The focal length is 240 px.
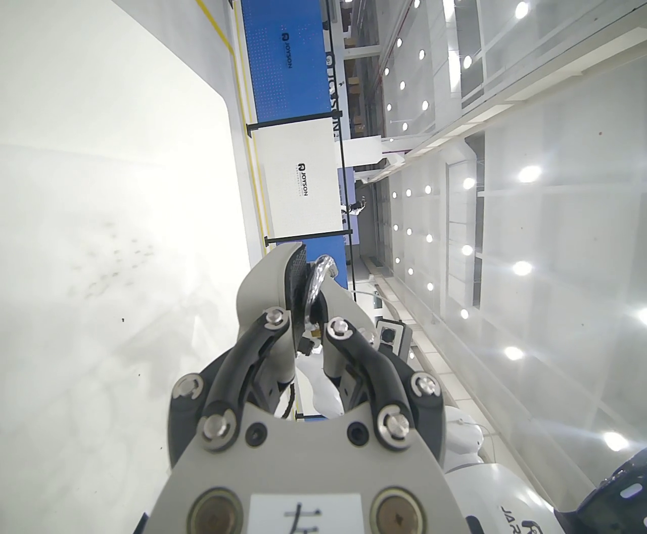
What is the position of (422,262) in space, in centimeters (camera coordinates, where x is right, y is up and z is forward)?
(403.5, 20.3, 898.9)

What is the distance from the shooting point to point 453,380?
7.003 metres

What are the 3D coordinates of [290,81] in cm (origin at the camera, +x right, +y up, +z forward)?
(-31.0, 235.1, 295.4)

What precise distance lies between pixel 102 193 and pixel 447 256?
8.608 metres

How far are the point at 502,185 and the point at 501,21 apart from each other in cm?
344.0

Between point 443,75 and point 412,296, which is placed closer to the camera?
point 443,75

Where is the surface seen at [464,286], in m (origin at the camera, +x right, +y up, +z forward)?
(4.417, -0.541, 7.018)

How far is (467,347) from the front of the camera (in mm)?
6970

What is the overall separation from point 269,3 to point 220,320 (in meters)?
3.956

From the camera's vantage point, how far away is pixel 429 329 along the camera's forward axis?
8.513 m

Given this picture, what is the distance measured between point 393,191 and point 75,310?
10975mm

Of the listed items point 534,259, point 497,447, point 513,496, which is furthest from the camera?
point 497,447

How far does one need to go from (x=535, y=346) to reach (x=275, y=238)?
19.832 feet

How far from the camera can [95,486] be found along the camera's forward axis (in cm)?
21.1

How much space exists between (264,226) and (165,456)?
334.4 cm

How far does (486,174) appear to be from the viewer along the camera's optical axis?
19.968ft

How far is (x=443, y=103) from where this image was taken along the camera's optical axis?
6.372 meters

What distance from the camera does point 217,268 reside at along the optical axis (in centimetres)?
51.2

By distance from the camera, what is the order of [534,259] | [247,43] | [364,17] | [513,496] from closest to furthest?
1. [513,496]
2. [247,43]
3. [534,259]
4. [364,17]

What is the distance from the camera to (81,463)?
0.200 meters

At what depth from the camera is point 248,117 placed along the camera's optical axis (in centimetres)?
312.1

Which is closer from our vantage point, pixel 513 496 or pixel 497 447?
pixel 513 496

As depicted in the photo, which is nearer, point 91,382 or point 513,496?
point 91,382
